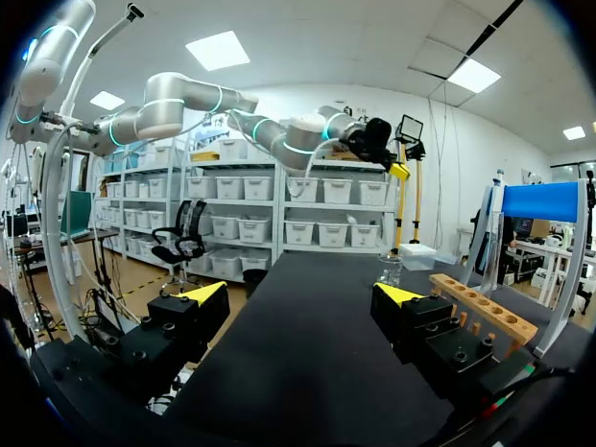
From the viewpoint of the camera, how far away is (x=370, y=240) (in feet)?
6.233

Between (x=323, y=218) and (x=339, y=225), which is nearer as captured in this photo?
(x=339, y=225)

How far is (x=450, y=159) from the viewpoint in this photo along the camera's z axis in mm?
2162

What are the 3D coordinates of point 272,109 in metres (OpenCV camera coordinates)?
(-0.351, -1.504, 2.376)

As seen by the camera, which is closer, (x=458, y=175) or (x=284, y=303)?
(x=284, y=303)

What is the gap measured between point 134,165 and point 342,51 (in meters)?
3.330

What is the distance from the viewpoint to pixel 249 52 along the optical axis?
162.5cm

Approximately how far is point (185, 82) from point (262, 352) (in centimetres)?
63.5

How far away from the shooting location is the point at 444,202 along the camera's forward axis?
7.294 ft

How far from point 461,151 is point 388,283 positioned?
9.941ft

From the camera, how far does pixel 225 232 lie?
2027mm

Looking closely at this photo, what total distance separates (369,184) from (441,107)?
1996 mm

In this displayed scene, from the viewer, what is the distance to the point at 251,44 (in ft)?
4.883

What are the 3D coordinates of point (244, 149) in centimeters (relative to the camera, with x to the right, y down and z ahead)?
(-57.5, -78.6, 200.3)

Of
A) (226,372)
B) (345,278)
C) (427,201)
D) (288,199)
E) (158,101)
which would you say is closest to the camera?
(226,372)

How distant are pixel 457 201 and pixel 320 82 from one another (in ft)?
8.367

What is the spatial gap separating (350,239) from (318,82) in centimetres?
211.4

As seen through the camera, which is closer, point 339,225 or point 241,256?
point 339,225

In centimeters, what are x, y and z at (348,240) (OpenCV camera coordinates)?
(51.8, 17.3, 202.4)

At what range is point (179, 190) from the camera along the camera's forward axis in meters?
2.307

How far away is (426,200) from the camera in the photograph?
7.353 ft

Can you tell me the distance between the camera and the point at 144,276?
1918mm

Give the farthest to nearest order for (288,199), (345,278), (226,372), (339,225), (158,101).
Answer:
(288,199) > (339,225) > (345,278) > (158,101) > (226,372)
